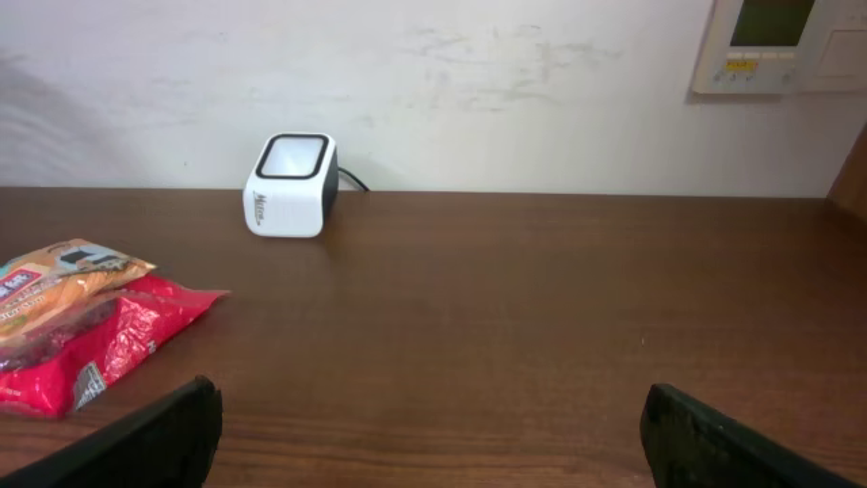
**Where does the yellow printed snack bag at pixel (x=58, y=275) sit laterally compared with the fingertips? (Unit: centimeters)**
left 30.9 cm

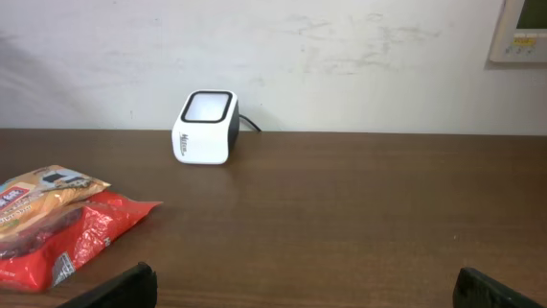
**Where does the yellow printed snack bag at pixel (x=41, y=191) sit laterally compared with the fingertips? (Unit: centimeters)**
left 30.9 cm

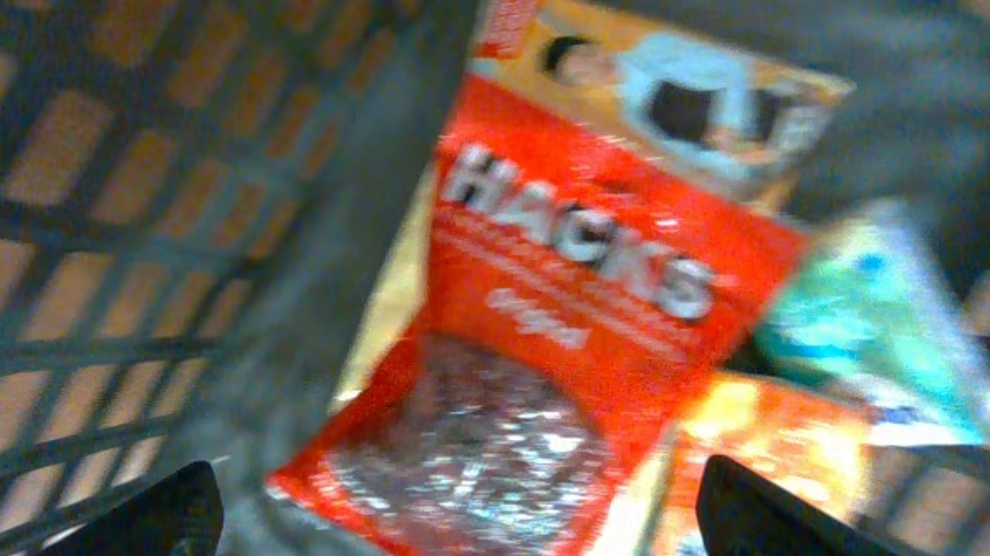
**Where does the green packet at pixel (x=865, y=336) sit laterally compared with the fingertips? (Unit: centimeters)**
right 13.0 cm

